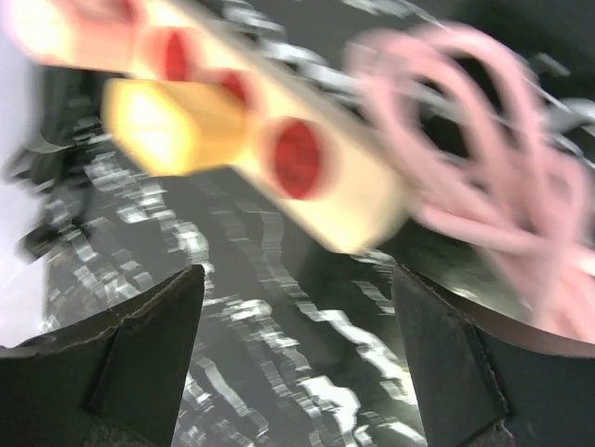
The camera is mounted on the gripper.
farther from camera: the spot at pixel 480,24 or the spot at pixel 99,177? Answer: the spot at pixel 99,177
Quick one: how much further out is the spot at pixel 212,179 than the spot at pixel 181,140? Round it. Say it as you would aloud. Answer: nine centimetres
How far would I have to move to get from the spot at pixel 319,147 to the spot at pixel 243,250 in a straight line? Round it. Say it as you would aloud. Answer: eleven centimetres
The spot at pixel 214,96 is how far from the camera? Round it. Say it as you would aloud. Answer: sixteen centimetres
